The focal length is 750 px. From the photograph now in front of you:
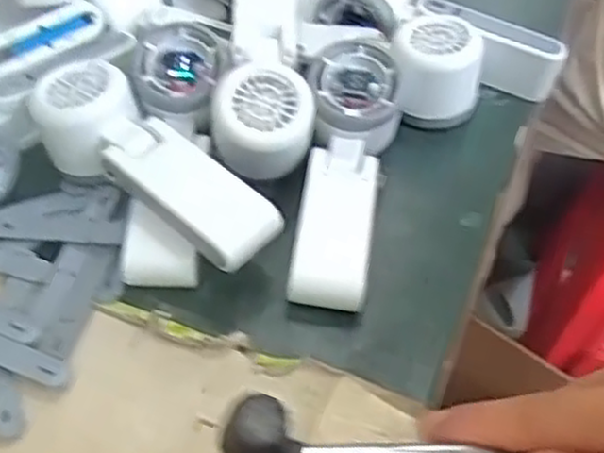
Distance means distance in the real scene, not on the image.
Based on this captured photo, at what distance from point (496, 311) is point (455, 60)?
0.82 meters

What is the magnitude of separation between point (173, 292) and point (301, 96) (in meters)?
0.13

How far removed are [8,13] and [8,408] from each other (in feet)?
0.89

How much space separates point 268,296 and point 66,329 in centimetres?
10.7

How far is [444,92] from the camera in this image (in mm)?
470

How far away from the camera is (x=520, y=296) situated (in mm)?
1212

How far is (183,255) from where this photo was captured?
0.40 m

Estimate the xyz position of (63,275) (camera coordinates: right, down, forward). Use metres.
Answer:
(-0.129, 0.026, 0.403)

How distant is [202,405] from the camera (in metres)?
0.36

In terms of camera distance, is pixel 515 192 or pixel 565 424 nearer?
pixel 565 424

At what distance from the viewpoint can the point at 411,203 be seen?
0.45m

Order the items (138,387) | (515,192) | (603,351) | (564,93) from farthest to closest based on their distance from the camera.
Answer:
(515,192) → (603,351) → (564,93) → (138,387)

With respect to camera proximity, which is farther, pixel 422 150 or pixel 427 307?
pixel 422 150

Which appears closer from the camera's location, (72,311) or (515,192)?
(72,311)

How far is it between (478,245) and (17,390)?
0.26 m

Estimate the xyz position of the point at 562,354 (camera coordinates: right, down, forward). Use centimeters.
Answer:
(36.0, 17.7, 103.5)

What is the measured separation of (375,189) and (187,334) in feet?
0.45

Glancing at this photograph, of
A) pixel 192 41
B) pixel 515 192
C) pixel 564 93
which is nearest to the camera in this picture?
pixel 192 41

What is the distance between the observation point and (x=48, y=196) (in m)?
0.44

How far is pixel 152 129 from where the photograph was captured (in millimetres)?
419

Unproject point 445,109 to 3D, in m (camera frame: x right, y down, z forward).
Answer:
(0.092, -0.074, 0.481)

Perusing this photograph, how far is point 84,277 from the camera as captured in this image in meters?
0.40

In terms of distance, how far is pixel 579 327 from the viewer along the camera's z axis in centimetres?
100.7
